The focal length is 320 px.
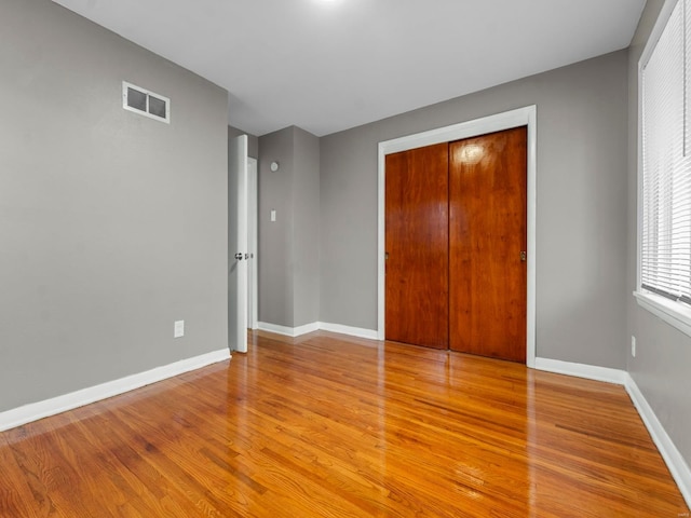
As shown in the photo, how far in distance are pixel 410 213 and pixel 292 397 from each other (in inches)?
87.3

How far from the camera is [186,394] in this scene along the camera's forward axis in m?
2.21

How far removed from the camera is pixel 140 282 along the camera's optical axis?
2.34 metres

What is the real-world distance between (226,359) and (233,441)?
4.56 feet

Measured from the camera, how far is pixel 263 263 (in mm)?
4066

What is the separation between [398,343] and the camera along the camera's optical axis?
3.48 m

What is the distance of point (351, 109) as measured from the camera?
335 cm

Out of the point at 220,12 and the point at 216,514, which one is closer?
the point at 216,514

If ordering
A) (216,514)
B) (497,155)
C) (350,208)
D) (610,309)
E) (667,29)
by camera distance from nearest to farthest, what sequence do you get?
(216,514), (667,29), (610,309), (497,155), (350,208)

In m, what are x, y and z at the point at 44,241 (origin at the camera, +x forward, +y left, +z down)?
(1.89, 1.79, -0.11)

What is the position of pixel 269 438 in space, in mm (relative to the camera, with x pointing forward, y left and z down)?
(1668, 400, 946)

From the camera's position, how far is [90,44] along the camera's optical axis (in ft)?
6.82

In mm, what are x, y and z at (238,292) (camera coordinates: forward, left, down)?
(3133, 1061, 336)

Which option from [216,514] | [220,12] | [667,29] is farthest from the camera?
[220,12]

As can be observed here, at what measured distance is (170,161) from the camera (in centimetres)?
252

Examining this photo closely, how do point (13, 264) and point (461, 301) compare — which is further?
point (461, 301)

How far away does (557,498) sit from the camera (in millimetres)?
1263

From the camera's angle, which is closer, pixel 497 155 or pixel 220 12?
pixel 220 12

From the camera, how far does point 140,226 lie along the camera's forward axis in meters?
2.34

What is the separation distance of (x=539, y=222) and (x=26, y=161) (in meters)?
3.58

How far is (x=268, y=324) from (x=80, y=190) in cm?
246

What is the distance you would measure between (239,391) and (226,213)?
5.16 ft

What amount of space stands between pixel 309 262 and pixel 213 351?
157cm
